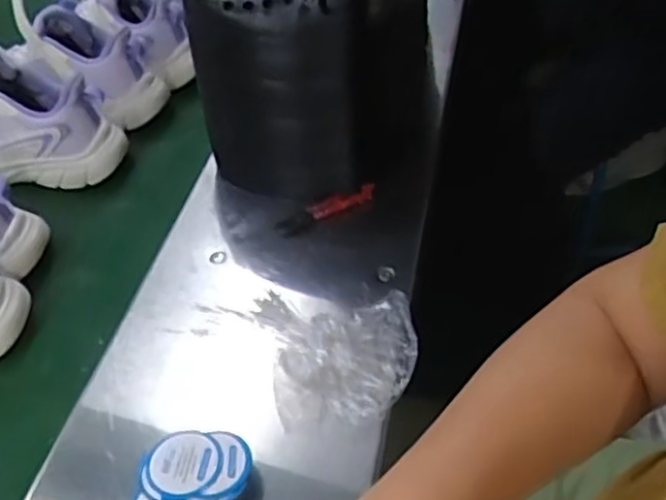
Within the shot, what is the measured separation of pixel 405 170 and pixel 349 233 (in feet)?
0.32

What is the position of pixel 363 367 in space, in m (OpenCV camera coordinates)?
(0.023, 0.088, 0.516)

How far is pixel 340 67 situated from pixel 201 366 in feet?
0.93

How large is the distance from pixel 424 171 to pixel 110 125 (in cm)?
33.8

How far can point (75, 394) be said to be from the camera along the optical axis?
1.914 feet

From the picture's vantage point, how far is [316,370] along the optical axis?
521 millimetres

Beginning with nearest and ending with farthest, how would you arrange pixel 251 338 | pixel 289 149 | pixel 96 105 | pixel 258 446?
pixel 258 446 < pixel 251 338 < pixel 289 149 < pixel 96 105

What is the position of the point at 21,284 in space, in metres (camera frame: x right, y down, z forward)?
(-0.275, 0.030, 0.632)

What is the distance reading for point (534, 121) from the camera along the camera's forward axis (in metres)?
1.05

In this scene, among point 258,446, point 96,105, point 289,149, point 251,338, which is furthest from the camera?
point 96,105

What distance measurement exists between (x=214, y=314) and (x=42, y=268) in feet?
0.62

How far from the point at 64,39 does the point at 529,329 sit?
645 millimetres

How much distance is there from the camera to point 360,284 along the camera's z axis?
0.60 metres

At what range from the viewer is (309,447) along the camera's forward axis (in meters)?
0.51

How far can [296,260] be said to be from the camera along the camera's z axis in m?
0.62

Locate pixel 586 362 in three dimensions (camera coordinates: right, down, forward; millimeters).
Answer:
(132, 59, 354)

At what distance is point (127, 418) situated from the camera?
0.53 metres

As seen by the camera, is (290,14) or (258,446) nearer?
(258,446)

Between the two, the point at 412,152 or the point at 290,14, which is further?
the point at 412,152

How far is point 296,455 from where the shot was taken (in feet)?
1.65

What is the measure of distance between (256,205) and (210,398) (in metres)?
0.20

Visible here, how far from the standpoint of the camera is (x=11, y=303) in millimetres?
609
